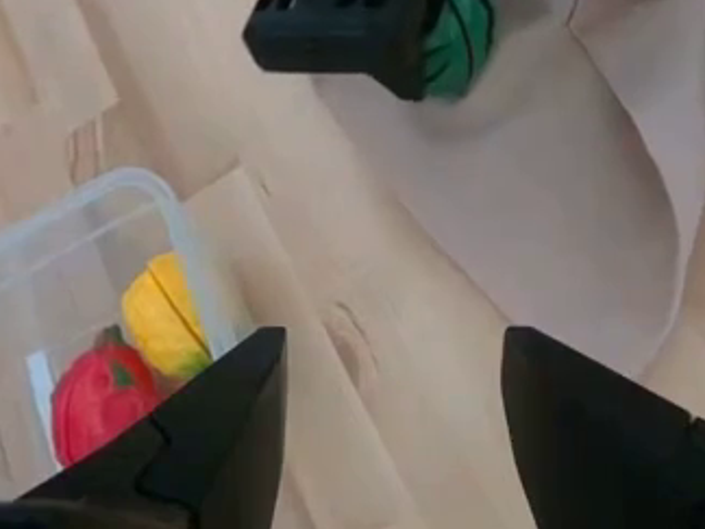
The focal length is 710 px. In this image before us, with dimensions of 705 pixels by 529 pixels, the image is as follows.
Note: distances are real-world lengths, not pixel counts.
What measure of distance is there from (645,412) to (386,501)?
25.5 centimetres

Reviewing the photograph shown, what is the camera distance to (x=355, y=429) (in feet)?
1.069

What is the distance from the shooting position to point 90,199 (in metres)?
0.291

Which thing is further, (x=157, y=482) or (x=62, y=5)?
(x=62, y=5)

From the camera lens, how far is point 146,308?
12.38 inches

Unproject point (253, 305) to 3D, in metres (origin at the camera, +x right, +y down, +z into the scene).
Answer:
(-0.049, 0.020, 0.353)

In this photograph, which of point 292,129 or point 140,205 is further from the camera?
point 292,129

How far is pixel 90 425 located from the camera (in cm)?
31.0

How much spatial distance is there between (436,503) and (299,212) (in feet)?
0.497

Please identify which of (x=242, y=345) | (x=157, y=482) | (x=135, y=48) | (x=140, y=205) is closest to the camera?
(x=157, y=482)

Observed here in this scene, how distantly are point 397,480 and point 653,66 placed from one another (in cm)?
21.4

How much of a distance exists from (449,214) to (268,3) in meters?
0.136

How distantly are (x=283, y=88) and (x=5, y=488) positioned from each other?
255 millimetres

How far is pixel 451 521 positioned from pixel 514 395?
0.224m

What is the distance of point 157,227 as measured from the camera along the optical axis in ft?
1.236

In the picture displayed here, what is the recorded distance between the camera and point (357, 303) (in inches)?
13.33

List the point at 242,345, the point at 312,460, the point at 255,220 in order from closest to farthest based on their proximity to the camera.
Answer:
1. the point at 242,345
2. the point at 312,460
3. the point at 255,220

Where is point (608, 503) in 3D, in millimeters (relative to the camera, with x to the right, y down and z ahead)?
(27, 25, 76)

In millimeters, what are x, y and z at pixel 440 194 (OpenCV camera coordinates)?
(41, -33, 335)

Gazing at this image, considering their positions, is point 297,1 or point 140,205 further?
point 140,205

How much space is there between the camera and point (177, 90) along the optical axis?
0.394m

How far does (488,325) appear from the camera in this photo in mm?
320

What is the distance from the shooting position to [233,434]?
0.072 m
